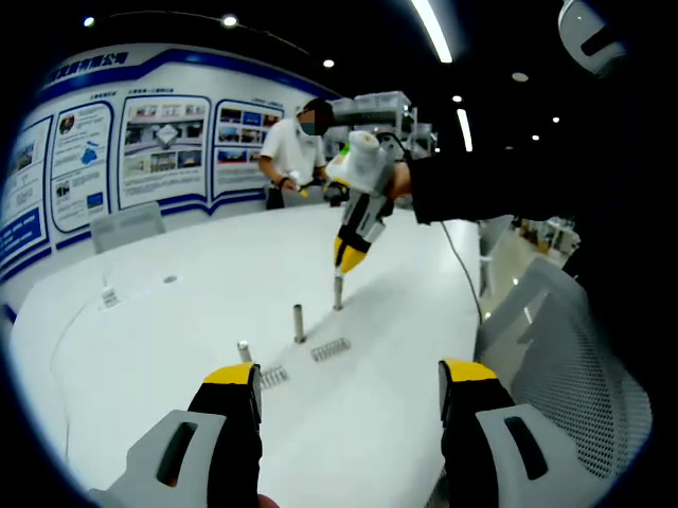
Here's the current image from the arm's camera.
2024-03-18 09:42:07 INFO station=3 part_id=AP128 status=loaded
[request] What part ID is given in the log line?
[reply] The part ID is AP128.
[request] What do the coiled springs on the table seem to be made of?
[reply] Shiny metal
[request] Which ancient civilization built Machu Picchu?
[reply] Machu Picchu was built by the Inca.
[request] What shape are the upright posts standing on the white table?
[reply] They are thin, straight cylinders.
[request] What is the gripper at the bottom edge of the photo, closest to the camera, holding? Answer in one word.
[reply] Nothing
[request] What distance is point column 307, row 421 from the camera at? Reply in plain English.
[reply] Point column 307, row 421 is at a depth of 179 millimetres.
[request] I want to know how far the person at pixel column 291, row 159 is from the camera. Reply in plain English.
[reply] From where the picture was taken, the person at pixel column 291, row 159 is about 1368 millimetres away.
